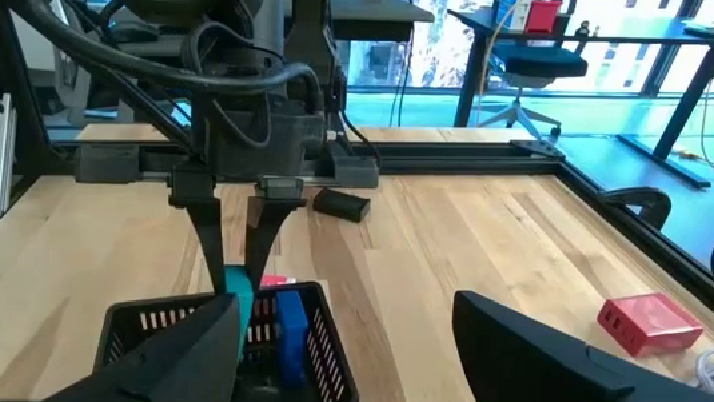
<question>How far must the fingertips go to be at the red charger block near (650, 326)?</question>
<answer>My estimate: 35.7 centimeters.</answer>
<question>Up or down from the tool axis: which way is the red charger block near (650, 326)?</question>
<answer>It's down in the gripper's frame.</answer>
